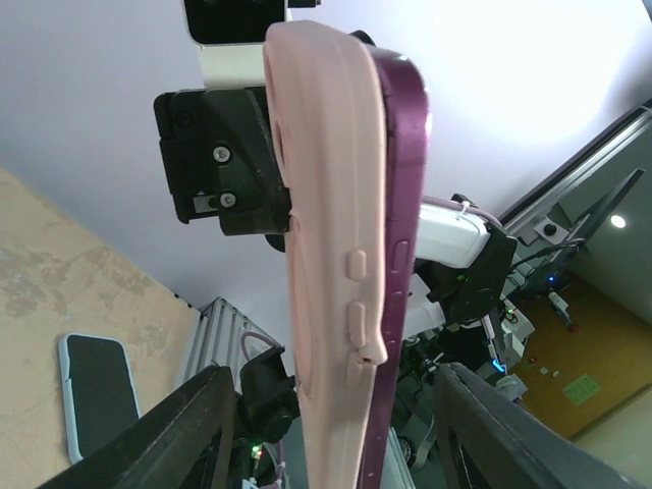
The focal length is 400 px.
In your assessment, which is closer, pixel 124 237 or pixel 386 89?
pixel 386 89

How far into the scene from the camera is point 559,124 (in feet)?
2.40

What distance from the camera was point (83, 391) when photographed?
0.41 metres

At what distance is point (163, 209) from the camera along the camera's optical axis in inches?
27.62

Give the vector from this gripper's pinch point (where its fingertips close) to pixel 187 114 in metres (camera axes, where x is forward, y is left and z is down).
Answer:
(0.081, 0.064, -0.092)

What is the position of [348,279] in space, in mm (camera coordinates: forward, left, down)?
(73, -4, 6)

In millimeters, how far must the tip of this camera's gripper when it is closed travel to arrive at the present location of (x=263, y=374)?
406

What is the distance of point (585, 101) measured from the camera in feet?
2.36

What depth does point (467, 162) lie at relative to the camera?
73.3 cm

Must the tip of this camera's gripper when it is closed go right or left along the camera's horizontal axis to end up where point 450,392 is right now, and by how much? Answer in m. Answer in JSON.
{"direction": "right", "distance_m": 0.025}

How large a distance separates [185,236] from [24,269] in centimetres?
28.4

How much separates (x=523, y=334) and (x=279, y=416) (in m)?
1.63

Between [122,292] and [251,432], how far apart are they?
27.9cm

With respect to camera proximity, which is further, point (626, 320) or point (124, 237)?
point (626, 320)

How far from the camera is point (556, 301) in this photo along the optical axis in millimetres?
1692

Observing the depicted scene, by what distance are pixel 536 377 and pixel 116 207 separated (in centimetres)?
540.2

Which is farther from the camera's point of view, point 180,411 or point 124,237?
point 124,237

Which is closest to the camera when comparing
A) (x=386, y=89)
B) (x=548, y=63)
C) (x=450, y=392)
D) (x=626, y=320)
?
(x=386, y=89)

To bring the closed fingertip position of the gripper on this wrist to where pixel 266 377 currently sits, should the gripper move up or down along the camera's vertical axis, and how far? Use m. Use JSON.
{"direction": "down", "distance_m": 0.123}

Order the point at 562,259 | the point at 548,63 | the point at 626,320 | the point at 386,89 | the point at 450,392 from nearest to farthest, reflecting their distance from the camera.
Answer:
the point at 386,89
the point at 450,392
the point at 562,259
the point at 548,63
the point at 626,320

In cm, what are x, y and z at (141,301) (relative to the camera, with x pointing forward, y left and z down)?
(60.1, 28.3, 8.4)

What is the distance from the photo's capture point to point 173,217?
2.338ft

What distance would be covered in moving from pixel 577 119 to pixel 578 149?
0.06 m

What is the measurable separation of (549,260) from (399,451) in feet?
1.90

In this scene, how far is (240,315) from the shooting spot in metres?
0.82

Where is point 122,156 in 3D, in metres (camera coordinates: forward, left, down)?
(0.650, 0.336, -0.147)

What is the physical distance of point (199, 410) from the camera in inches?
2.97
